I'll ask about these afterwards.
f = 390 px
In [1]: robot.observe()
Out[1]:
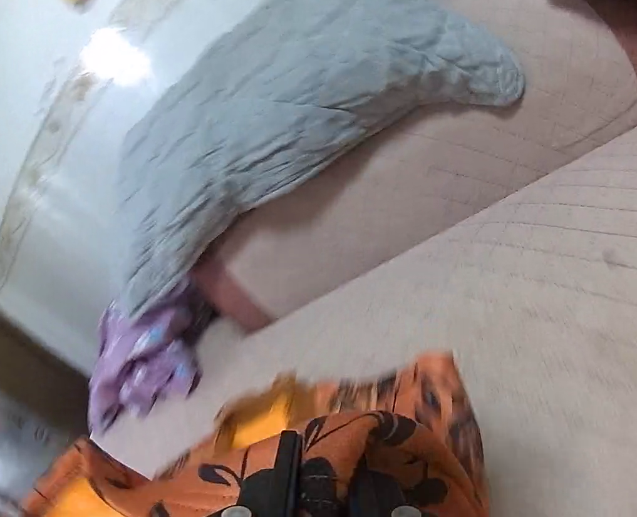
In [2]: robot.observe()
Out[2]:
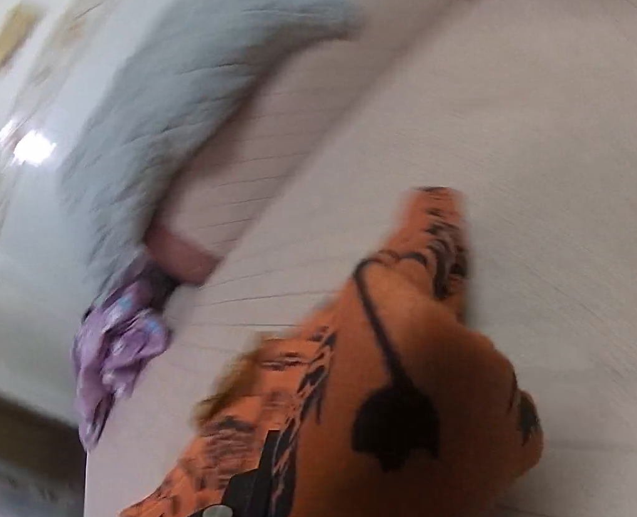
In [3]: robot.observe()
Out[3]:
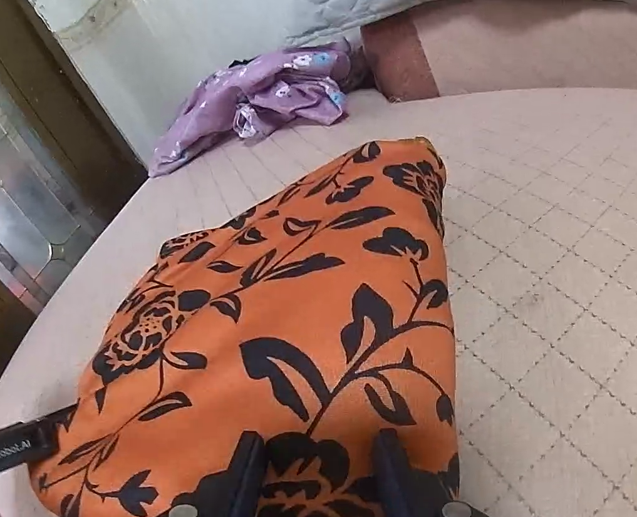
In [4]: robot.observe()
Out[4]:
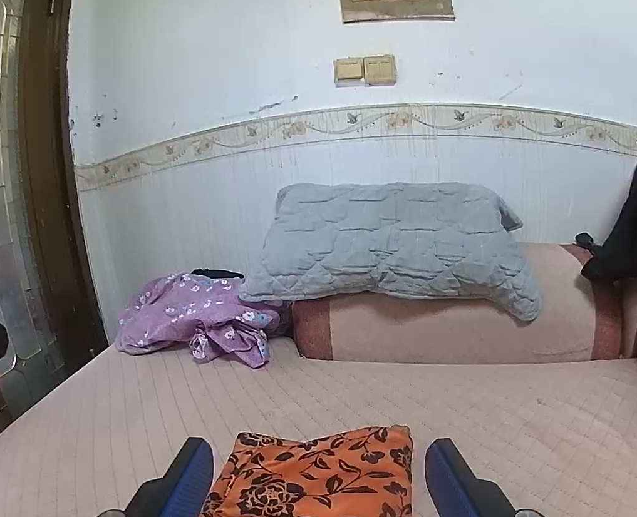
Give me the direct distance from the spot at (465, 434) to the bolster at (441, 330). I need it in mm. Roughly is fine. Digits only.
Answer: 289
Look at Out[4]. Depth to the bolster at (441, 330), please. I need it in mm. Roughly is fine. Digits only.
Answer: 786
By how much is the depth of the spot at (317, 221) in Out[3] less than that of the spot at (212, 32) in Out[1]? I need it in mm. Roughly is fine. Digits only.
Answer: 393
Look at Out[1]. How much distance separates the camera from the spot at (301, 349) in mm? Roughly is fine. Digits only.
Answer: 459
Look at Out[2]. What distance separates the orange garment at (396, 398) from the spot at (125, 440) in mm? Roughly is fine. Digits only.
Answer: 696
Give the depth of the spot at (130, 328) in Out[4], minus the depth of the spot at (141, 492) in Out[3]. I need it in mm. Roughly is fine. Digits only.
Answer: 825
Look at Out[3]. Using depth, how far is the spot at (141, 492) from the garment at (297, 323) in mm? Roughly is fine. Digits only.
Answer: 90
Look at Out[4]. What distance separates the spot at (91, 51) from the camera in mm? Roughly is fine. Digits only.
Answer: 1174
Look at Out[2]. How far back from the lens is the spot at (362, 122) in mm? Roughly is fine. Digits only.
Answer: 505
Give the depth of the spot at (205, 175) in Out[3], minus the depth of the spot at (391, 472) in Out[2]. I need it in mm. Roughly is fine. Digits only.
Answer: 543
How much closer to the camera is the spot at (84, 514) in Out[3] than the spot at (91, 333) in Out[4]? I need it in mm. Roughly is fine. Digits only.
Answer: 1128
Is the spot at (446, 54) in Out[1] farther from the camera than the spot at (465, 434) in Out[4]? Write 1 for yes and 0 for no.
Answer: 0
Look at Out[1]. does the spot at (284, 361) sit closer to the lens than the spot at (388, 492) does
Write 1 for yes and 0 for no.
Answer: 0
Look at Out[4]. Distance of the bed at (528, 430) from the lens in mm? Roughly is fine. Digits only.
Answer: 508
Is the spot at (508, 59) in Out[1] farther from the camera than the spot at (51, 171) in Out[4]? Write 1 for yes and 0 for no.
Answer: 0
